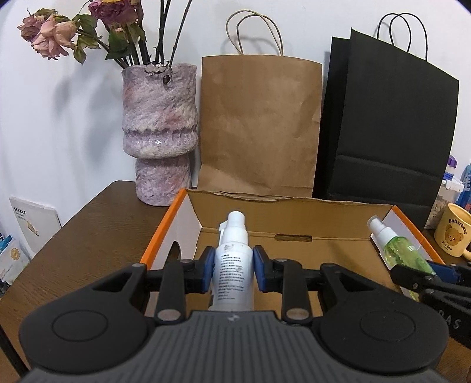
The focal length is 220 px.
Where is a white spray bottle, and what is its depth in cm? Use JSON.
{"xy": [232, 275], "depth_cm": 12.2}
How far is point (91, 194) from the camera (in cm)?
53.4
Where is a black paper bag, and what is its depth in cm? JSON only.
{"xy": [388, 118], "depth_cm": 26.1}
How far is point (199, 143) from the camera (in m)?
0.396
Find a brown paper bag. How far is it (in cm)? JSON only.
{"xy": [260, 102], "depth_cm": 32.7}
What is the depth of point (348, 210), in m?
0.295
